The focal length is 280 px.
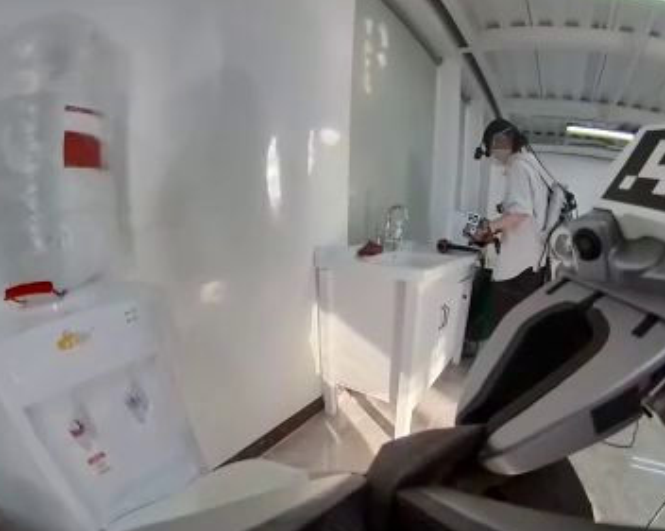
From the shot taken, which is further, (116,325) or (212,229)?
(212,229)

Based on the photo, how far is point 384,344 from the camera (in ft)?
3.603

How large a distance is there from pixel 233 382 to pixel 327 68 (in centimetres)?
129.6

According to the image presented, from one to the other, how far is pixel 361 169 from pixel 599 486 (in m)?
2.097

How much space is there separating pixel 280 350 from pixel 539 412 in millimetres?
1077

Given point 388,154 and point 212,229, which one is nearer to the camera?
point 212,229

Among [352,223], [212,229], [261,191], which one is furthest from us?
[352,223]

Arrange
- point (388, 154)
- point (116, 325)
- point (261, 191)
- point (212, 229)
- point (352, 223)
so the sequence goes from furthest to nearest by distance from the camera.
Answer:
point (388, 154) → point (352, 223) → point (261, 191) → point (212, 229) → point (116, 325)

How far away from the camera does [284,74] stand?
3.225 feet

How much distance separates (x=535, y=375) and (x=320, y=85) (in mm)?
1301

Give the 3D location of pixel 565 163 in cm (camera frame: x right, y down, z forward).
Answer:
(314.2, -159.8, 323.4)

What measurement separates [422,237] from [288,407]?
1972mm

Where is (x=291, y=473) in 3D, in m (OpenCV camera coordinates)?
(-0.093, 0.408, 0.471)

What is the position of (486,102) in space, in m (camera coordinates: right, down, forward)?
(1.799, -2.092, 3.115)

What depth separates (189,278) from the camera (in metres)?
0.789

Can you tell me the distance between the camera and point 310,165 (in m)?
1.141

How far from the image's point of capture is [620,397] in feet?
0.208

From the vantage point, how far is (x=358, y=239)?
5.664 ft

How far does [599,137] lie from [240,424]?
4846mm

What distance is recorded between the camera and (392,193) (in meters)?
2.028

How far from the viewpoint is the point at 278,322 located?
1.071 meters

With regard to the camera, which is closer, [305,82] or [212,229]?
[212,229]

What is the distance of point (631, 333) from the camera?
3.09 inches
